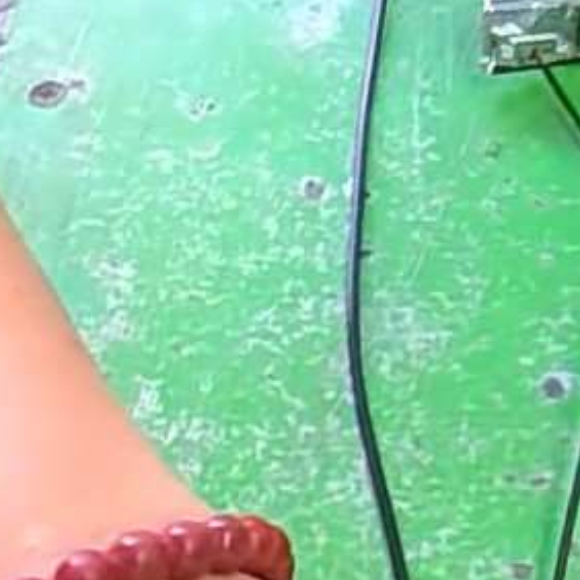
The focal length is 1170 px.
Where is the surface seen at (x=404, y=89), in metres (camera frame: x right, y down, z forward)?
(0.029, -0.052, 0.299)

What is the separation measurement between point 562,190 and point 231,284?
8.1 centimetres

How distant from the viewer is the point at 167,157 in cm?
29.5

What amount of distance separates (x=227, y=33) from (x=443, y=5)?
0.194 feet

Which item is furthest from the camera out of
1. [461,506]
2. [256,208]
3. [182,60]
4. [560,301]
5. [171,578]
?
[182,60]

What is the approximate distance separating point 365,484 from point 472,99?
0.354 ft

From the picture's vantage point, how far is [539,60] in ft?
0.956

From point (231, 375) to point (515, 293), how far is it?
65 millimetres

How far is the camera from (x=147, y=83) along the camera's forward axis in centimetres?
31.0

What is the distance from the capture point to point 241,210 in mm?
282

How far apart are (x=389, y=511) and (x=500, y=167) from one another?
92 millimetres

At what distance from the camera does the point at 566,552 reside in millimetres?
224

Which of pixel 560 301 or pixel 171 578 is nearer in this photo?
pixel 171 578

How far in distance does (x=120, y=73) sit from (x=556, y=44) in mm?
114

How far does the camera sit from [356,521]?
0.768 ft

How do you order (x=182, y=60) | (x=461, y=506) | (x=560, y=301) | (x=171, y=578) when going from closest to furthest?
(x=171, y=578)
(x=461, y=506)
(x=560, y=301)
(x=182, y=60)

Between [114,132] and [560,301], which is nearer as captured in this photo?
[560,301]

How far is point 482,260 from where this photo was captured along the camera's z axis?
26.5cm

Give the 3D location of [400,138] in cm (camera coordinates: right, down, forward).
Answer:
(2.7, -3.8, 29.0)

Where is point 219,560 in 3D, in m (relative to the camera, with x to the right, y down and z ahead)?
(-0.010, 0.038, 0.167)

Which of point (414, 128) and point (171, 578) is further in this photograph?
point (414, 128)

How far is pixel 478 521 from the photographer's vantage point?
23.0 centimetres

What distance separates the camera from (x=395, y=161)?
0.286m
